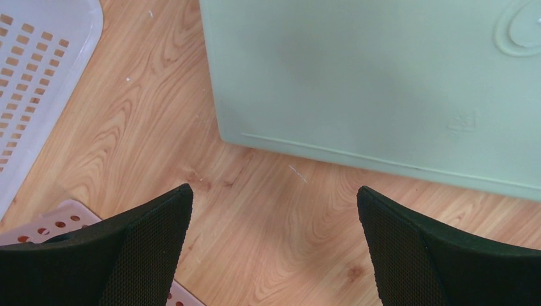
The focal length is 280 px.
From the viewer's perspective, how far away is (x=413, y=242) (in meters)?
0.090

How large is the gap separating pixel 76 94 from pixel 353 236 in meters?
0.301

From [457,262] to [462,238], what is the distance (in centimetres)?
1.6

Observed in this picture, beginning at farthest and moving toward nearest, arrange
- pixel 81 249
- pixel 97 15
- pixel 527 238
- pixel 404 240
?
pixel 97 15 → pixel 527 238 → pixel 404 240 → pixel 81 249

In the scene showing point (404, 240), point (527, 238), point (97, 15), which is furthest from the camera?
point (97, 15)

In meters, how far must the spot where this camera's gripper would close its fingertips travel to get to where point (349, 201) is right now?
0.117

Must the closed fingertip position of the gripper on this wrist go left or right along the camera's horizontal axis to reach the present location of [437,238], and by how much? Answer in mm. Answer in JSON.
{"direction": "right", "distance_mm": 48}

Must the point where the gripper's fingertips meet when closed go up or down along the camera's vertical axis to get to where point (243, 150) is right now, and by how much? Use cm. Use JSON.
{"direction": "up", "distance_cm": 2.3}

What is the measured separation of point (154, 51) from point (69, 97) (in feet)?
0.334

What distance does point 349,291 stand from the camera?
0.826 feet

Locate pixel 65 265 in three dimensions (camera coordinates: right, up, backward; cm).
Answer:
(-4.6, -2.4, -6.0)

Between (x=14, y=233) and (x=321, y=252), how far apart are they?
0.845ft

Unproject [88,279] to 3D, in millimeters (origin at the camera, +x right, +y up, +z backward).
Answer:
(-46, -31, -68)

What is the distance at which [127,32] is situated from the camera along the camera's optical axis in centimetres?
25.8

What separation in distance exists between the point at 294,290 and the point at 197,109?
19.3cm

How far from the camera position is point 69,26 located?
0.802 feet

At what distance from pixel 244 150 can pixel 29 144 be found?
0.735 feet

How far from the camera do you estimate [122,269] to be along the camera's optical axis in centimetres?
8.2

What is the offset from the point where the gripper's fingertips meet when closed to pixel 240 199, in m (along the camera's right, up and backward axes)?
(-0.032, -0.022, -0.109)

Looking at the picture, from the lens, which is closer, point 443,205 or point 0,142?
point 443,205

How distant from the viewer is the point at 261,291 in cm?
26.4

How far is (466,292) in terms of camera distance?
64 mm

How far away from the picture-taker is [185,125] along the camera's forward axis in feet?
0.849

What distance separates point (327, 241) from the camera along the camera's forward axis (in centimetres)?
25.0

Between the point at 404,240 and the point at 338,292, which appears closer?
the point at 404,240

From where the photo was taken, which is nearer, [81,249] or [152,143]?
[81,249]

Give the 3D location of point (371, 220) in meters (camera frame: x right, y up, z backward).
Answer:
(0.045, -0.030, -0.128)
